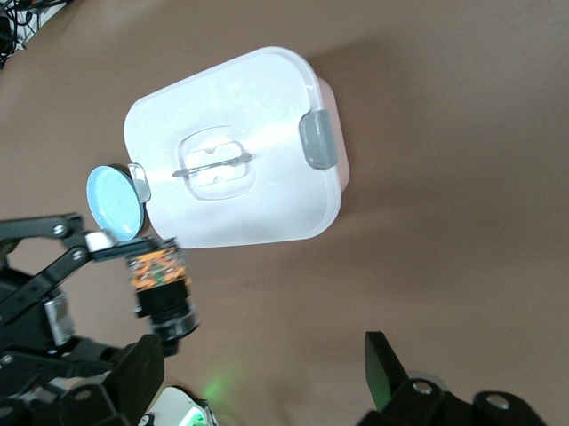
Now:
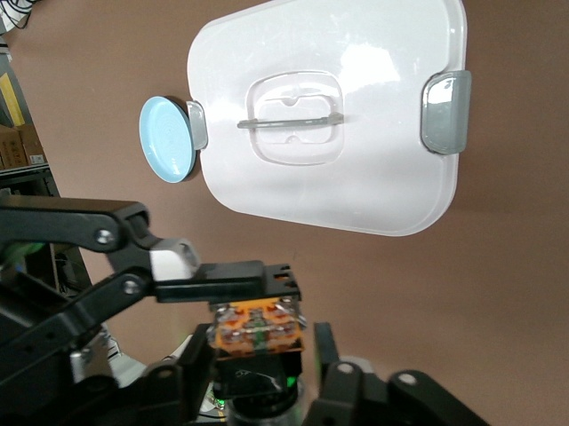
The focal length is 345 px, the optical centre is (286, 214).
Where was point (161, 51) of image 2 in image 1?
[99, 127]
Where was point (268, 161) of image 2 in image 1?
[202, 200]
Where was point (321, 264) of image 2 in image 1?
[270, 285]
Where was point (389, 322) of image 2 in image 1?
[336, 321]
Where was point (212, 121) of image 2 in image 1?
[152, 176]
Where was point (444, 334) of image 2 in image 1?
[380, 319]
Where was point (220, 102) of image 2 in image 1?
[155, 160]
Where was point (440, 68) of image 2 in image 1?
[306, 110]
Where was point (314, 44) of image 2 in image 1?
[219, 107]
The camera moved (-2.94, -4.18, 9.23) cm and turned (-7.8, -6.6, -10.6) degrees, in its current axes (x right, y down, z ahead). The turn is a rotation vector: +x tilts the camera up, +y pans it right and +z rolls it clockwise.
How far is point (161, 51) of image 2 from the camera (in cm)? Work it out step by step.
Match in image 1: (99, 127)
Lens distortion: small
Without the rotation = (99, 127) rotated by (7.8, 6.6, 10.6) degrees = (163, 51)
Disparity in x = 163 - 161 = 2 px, too small to triangulate
Depth by eye: about 68.3 cm
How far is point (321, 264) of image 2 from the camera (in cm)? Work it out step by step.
Match in image 1: (270, 285)
Lens distortion: small
Without the rotation = (270, 285) rotated by (7.8, 6.6, 10.6) degrees = (301, 237)
Disparity in y = 237 - 264 = -27 px
Pixels from centre = 237 - 214 = 23 px
Depth = (focal length * move down - pixels from centre * move ahead) / disparity = (345 * (-4.18) - 23 * 9.23) / (-27) = (-1442.1 - 212.29) / (-27) = -1654.39 / (-27) = 61.3 cm
